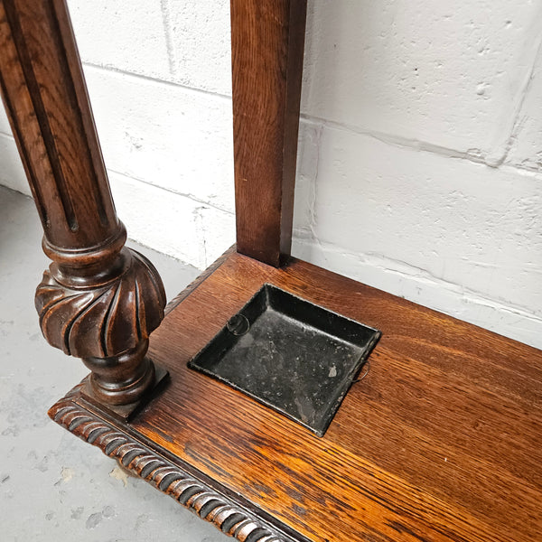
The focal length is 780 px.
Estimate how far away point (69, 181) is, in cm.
63.1
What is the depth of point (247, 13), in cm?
81.2
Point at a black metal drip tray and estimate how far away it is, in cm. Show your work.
Position in the image: (288, 355)
Opposite edges: (209, 342), (360, 366)
Apparent size = √((360 - 209)² + (366 - 342)²) = 153 px
Physical size ≈ 17.9 cm
Depth = focal length × physical size / apparent size = 780 × 17.9 / 153 = 91.3 cm
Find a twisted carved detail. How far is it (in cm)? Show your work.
Position in the image: (104, 319)
Opposite edges: (88, 252), (131, 402)
Apparent size = √((131 - 88)² + (402 - 252)²) = 156 px
Physical size ≈ 13.9 cm
Depth = focal length × physical size / apparent size = 780 × 13.9 / 156 = 69.5 cm
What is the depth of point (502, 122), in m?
0.83
